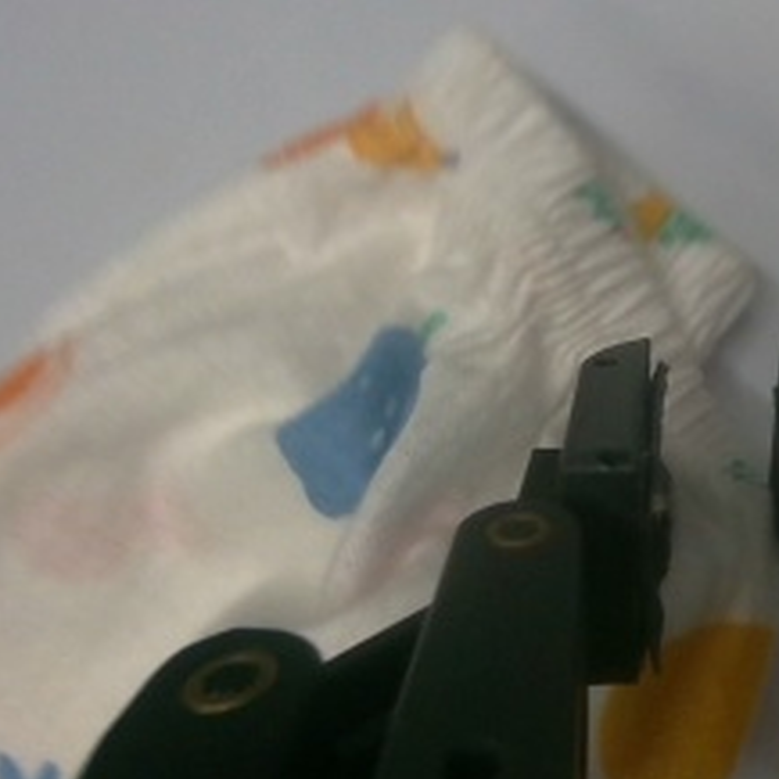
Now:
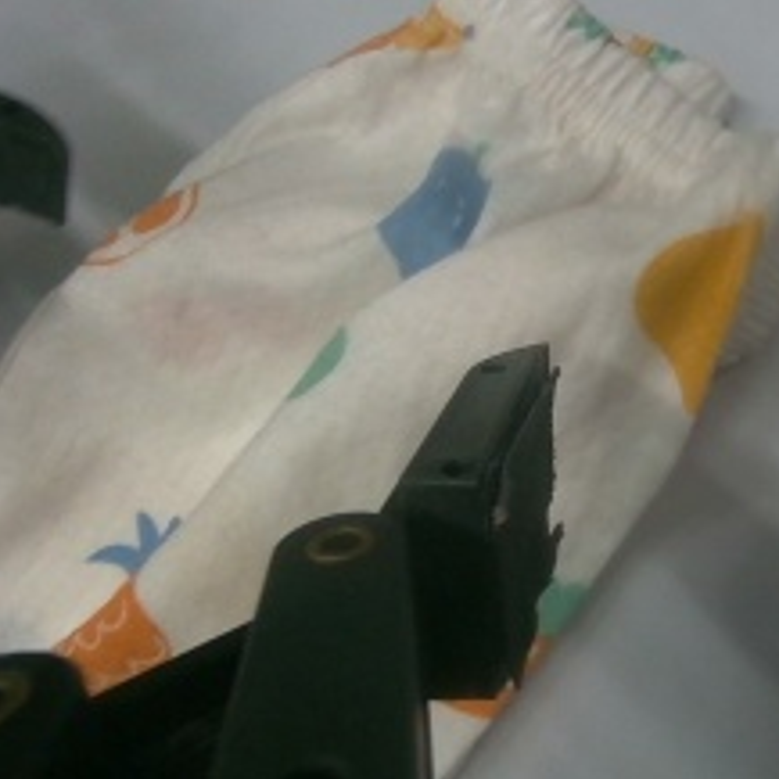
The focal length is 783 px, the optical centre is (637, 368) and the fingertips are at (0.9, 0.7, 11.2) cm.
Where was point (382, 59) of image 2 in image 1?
[330, 172]
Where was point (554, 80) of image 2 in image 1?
[539, 249]
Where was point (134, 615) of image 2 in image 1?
out of view
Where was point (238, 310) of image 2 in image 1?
[135, 507]
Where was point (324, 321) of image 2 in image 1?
[234, 532]
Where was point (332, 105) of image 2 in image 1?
[265, 222]
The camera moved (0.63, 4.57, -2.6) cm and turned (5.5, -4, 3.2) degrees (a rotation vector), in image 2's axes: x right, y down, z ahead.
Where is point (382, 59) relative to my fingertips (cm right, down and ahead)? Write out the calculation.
In image 1: (330, 172)
Lens distortion: small
Corrected for the turn = (330, 172) rotated by (-5.5, 4, -3.2) degrees = (388, 269)
Disparity in y = 269 - 59 = 210 px
Pixels from centre = 269 - 368 = -99 px
Depth = (focal length · move down - pixels from centre · move ahead) / disparity = (783 · 4.57 - (-99) · (-2.6)) / 210 = (3578.31 - 257.4) / 210 = 3320.91 / 210 = 15.8 cm
Right of the camera = (x - centre x) · depth / focal length = (382 - 637) · 15.8 / 783 = -5.1 cm
Down from the camera = (y - centre y) · depth / focal length = (59 - 368) · 15.8 / 783 = -6.2 cm
Offset = (right, down, depth) - fingertips = (-5.1, -6.2, 15.8) - (0.9, 0.7, 11.2) = (-6.0, -6.9, 4.6) cm
If I closed now, would that point be between the fingertips? no
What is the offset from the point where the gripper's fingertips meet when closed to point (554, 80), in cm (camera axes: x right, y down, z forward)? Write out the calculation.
In image 1: (539, 249)
Lens distortion: small
Corrected for the turn = (539, 249) rotated by (-5.5, 4, -3.2) degrees = (591, 330)
Disparity in y = 330 - 80 = 250 px
Pixels from centre = 330 - 368 = -38 px
Depth = (focal length · move down - pixels from centre · move ahead) / disparity = (783 · 4.57 - (-38) · (-2.6)) / 250 = (3578.31 - 98.8) / 250 = 3479.51 / 250 = 13.9 cm
Right of the camera = (x - centre x) · depth / focal length = (554 - 637) · 13.9 / 783 = -1.5 cm
Down from the camera = (y - centre y) · depth / focal length = (80 - 368) · 13.9 / 783 = -5.1 cm
Offset = (right, down, depth) - fingertips = (-1.5, -5.1, 13.9) - (0.9, 0.7, 11.2) = (-2.4, -5.8, 2.7) cm
If I closed now, would that point be between the fingertips? no
